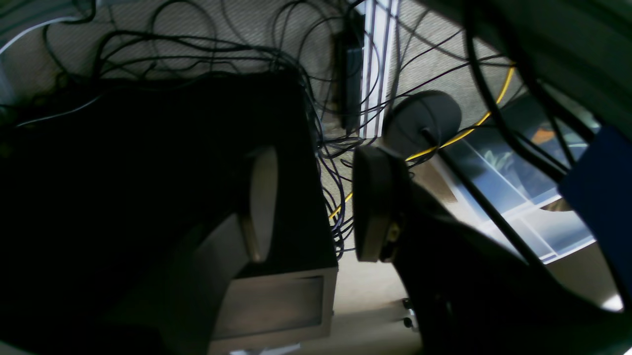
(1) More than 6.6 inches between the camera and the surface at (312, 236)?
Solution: yes
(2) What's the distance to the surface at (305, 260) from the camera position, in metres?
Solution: 0.245 metres
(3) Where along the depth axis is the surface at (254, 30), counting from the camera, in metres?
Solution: 0.372 metres
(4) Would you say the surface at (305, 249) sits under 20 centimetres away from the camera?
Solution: no
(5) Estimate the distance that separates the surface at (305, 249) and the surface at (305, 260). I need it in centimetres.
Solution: 1.0 centimetres
